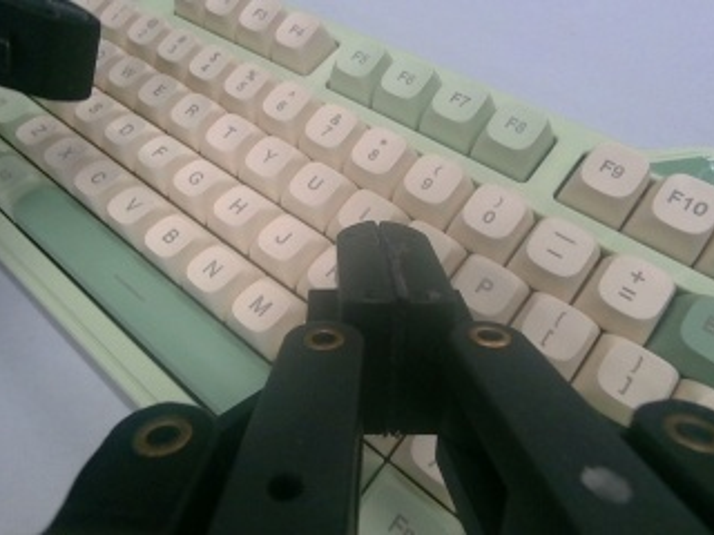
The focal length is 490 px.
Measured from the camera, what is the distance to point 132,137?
6.30 inches

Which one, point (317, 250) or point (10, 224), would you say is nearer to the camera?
point (317, 250)

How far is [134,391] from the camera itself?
0.12 meters

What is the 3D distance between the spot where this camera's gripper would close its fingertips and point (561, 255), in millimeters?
47

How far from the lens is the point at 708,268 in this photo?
120 mm

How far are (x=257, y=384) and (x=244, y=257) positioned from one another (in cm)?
4.0

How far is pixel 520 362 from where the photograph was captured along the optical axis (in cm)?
6.4

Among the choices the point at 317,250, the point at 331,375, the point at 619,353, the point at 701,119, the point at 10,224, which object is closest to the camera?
the point at 331,375

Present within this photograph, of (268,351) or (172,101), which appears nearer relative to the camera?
(268,351)

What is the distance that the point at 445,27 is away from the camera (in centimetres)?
22.5

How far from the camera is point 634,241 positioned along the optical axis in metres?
0.13

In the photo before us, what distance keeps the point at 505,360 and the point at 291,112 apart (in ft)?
0.38

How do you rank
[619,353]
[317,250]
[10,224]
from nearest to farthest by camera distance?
[619,353]
[317,250]
[10,224]

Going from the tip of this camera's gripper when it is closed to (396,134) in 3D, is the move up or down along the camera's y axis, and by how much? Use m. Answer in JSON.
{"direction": "up", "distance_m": 0.045}

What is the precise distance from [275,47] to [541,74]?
0.364 feet

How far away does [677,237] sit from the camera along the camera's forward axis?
0.395ft

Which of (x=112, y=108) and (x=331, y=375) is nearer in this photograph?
(x=331, y=375)

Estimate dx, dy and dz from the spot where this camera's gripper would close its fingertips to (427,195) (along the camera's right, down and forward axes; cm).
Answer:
(1.4, -2.6, 2.1)

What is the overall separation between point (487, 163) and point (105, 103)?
133 millimetres

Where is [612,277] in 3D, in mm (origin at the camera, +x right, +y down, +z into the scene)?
(60, 2, 116)

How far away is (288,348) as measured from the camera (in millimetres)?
71

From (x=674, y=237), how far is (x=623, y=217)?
1.3cm

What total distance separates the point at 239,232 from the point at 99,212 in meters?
0.05

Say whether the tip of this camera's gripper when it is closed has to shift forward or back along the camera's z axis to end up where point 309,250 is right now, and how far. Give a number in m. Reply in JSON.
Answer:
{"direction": "forward", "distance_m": 0.020}

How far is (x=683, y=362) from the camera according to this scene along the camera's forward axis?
0.11 meters

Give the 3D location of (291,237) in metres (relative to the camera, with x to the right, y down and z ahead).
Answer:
(-0.018, -0.008, 0.135)

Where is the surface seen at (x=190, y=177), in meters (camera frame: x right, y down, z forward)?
(-0.052, -0.028, 0.149)
